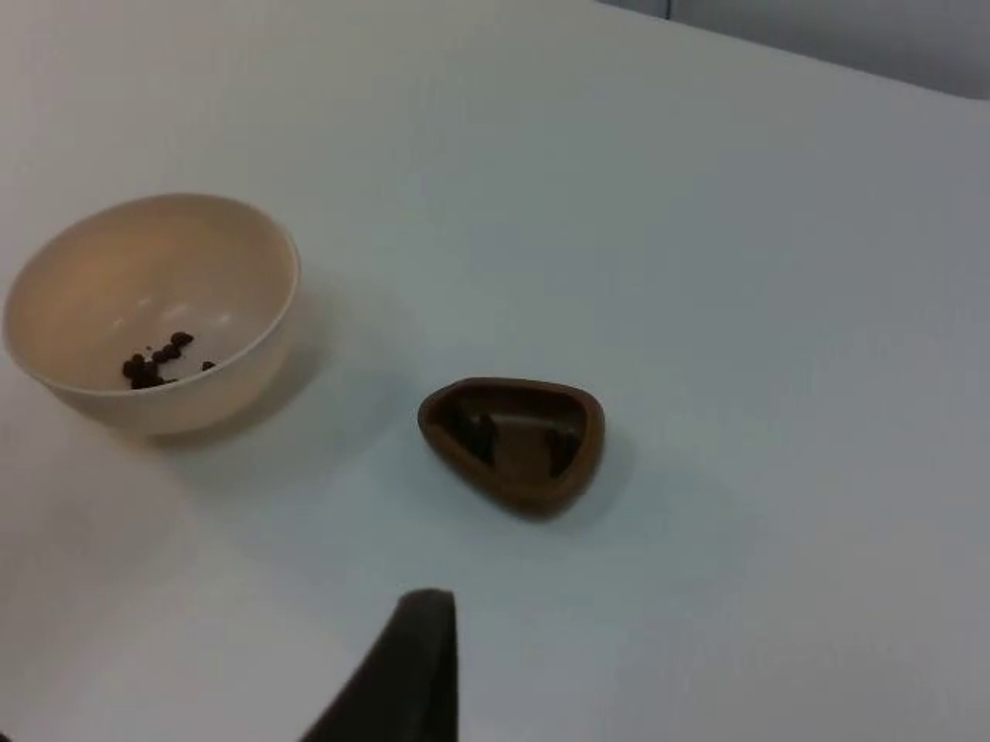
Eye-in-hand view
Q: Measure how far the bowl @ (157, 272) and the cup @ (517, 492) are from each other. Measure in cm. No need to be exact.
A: 25 centimeters
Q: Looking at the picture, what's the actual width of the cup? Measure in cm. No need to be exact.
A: 9 centimeters
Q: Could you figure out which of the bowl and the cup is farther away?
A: the bowl
